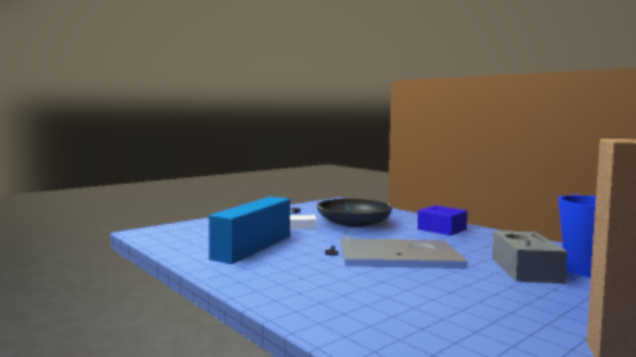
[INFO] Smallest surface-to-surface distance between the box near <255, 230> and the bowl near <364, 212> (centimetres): 8.8
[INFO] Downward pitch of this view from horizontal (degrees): 8
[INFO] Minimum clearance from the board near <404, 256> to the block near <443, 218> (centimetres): 7.6
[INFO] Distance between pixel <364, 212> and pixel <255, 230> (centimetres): 32.5
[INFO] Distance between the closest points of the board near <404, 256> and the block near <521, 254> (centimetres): 5.0
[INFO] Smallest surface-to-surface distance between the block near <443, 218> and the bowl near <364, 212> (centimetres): 4.8
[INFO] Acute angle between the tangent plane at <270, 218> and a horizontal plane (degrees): 90
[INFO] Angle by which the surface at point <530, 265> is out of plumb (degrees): 0
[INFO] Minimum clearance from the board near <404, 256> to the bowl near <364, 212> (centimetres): 8.0
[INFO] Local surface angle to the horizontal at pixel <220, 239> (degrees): 90
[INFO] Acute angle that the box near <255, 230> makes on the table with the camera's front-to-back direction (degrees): 25
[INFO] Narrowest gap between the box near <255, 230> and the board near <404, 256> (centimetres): 9.5
